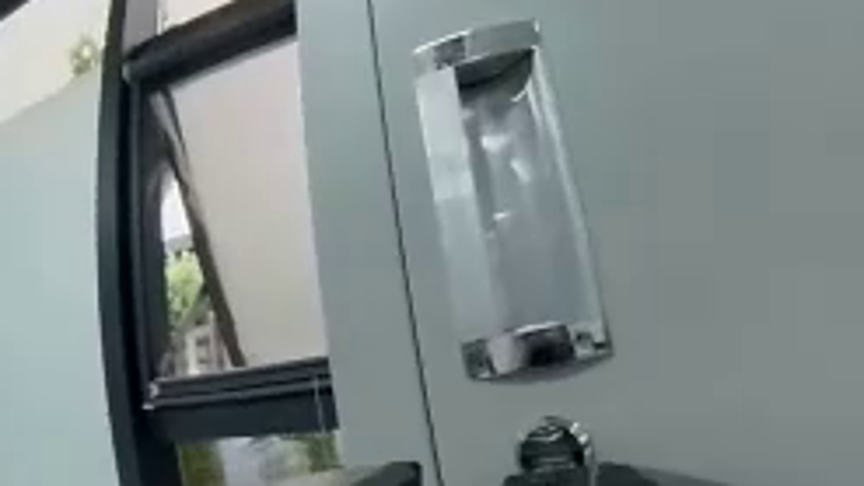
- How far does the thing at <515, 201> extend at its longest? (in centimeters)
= 10.8
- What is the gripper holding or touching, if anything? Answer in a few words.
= Unclear; a shiny round object is near it
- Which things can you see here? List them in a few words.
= window, clear and chrome wall fixture, wall, shiny round object, greenery outside
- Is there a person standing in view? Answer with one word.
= No
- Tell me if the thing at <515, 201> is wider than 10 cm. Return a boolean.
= False
